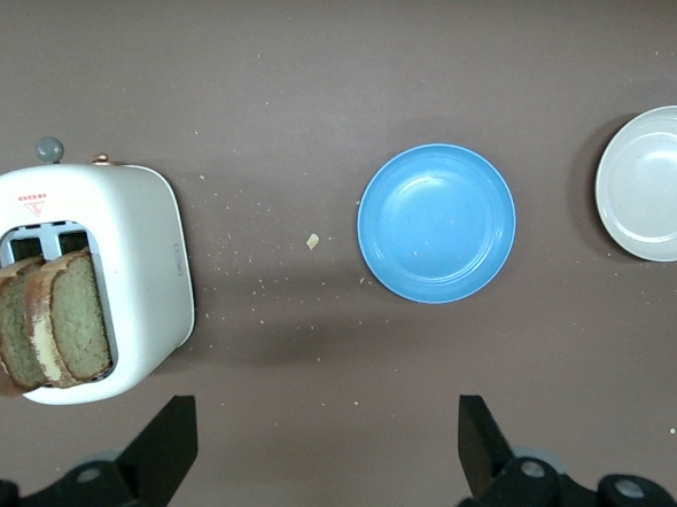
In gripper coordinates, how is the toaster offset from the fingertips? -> 255 mm to the left, 66 mm up, 227 mm forward
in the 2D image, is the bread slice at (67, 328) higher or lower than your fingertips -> higher
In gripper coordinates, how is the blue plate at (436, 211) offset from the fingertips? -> 110 mm to the right, 59 mm up, 405 mm forward
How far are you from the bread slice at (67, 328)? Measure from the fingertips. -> 291 mm
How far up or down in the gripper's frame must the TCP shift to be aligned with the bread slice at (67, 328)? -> 28 mm down
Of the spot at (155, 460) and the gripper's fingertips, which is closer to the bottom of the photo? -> the spot at (155, 460)
